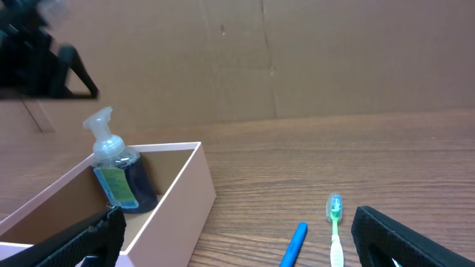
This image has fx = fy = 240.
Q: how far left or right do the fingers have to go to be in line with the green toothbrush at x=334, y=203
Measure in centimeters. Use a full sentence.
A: To line the gripper up with the green toothbrush at x=334, y=203, it needs to move 13 cm right.
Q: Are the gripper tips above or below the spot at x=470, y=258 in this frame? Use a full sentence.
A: In the frame, the gripper tips are above the spot at x=470, y=258.
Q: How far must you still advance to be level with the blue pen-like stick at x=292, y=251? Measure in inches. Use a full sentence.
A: Along the tool axis, the blue pen-like stick at x=292, y=251 sits beyond the tool tip by 5 in.
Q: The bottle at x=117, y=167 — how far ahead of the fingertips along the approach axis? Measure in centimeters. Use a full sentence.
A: Ignoring sideways offset, the bottle at x=117, y=167 is ahead of the fingertips along the approach axis by 23 cm.
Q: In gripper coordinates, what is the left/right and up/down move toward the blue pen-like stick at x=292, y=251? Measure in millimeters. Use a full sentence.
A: The in-plane displacement from the gripper axis to the blue pen-like stick at x=292, y=251 amounts to 64 mm right and 163 mm down.
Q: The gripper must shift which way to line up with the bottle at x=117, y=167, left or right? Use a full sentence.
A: Relative to my fingers, the bottle at x=117, y=167 is on my left.
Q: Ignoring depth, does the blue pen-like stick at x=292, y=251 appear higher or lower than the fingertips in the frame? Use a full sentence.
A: In the frame, the blue pen-like stick at x=292, y=251 appears lower than the fingertips.
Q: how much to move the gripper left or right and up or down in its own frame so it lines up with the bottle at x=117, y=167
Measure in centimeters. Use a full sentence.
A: The in-plane displacement from the gripper axis to the bottle at x=117, y=167 amounts to 17 cm left and 12 cm down.
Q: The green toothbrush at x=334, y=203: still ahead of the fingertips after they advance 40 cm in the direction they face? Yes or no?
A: no
